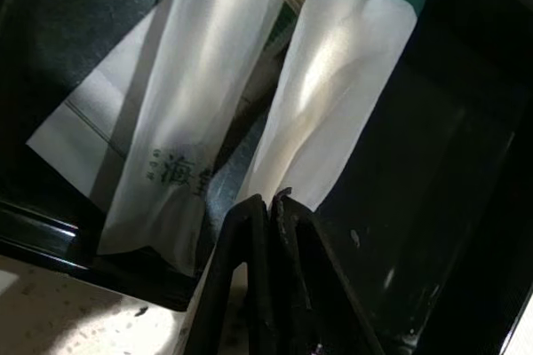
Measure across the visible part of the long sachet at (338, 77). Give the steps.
True span ~ 2.9 cm
Edges: (289, 54), (378, 96)
Span in the image = sqrt((378 - 289)**2 + (96 - 54)**2) = 98 px
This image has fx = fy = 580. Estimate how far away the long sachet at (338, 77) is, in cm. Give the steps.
Depth = focal length * true span / span in the image = 580 * 2.9 / 98 = 17.2 cm
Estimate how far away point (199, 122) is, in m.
0.176
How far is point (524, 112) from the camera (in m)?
0.237
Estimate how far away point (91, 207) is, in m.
0.193
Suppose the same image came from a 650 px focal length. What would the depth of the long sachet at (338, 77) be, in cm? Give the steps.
Depth = focal length * true span / span in the image = 650 * 2.9 / 98 = 19.2 cm
